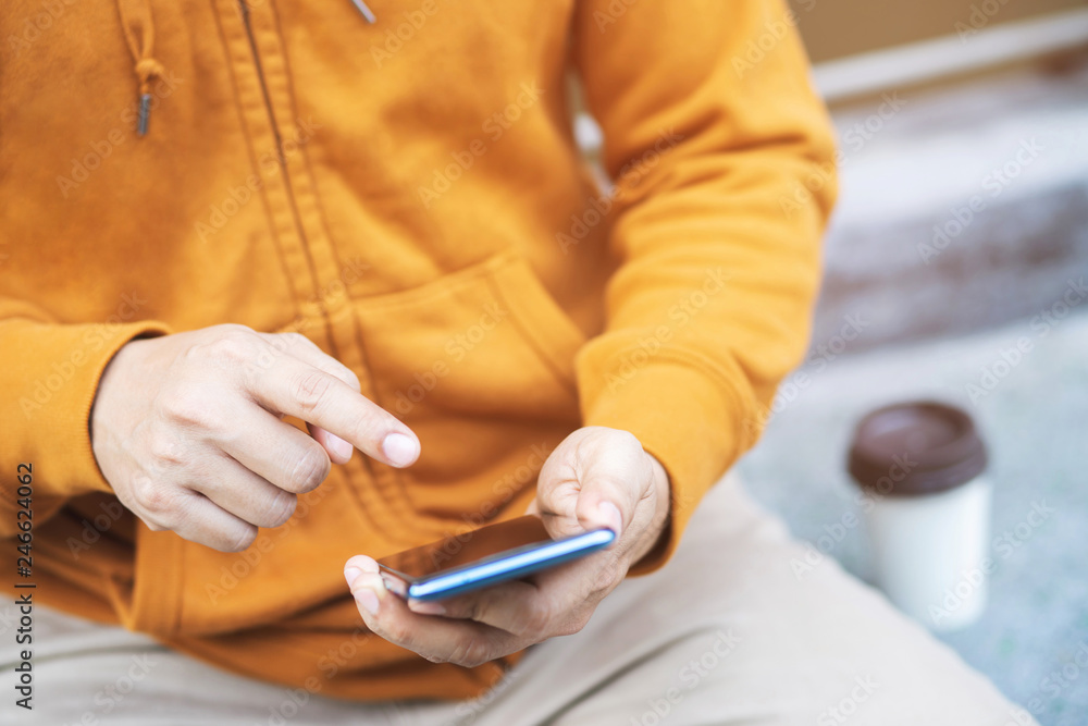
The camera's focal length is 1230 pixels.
Input: Tell me which of the brown plastic lid and the spot at (630,118) sits nearer to the lens. Answer in a sentence.
Output: From the camera's viewpoint, the closer of the brown plastic lid and the spot at (630,118) is the spot at (630,118).
Input: From where this photo was taken, how far away is the spot at (734,562) in centimetres? Answer in a sentence.
Output: The distance from the camera to the spot at (734,562) comes out to 64.7 centimetres.
Input: i need the depth for the spot at (519,102)
Use centimetres. Answer in a sentence.
Output: Along the camera's viewing axis, the spot at (519,102) is 63.0 centimetres out.
Input: The spot at (630,118) to the brown plastic lid located at (915,450), how far in centimetres? Answer in a sentence.
Output: The actual distance between the spot at (630,118) and the brown plastic lid located at (915,450) is close to 34.7 centimetres.
Input: Give me the range from the camera to the spot at (866,250). Use centimetres. Answer in a sentence.
Output: The spot at (866,250) lies at roughly 116.5 centimetres from the camera.
